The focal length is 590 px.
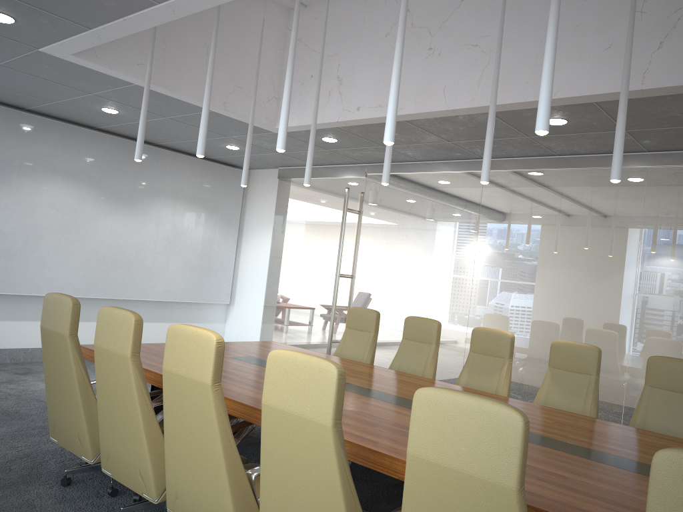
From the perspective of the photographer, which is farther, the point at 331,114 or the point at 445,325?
the point at 445,325

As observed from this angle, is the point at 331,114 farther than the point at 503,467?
Yes

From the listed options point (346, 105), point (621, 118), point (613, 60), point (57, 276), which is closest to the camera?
point (621, 118)

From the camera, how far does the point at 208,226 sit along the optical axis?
409 inches

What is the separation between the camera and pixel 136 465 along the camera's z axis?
142 inches

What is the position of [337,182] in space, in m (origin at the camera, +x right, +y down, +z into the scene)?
(-0.06, -1.19, 9.58)

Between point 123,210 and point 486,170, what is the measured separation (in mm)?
6336

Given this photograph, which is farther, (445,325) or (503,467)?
(445,325)

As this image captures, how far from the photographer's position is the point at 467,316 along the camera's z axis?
25.8 feet

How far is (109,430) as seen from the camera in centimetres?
379

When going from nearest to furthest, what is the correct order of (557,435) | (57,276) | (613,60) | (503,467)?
(503,467), (557,435), (613,60), (57,276)

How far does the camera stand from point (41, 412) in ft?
19.9

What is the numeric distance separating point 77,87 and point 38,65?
71 cm

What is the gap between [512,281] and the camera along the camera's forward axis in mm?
7502

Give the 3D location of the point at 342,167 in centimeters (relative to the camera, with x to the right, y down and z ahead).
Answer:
(2, -142, 952)

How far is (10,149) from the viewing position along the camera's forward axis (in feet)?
25.9

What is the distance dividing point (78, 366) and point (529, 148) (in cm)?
542

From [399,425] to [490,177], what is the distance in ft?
16.4

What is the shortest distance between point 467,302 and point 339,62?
349cm

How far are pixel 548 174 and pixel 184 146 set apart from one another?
18.3 ft

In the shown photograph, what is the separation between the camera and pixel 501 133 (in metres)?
6.49

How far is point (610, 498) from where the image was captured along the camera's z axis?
2700 millimetres

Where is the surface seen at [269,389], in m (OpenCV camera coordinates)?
(-0.32, 0.60, 2.68)
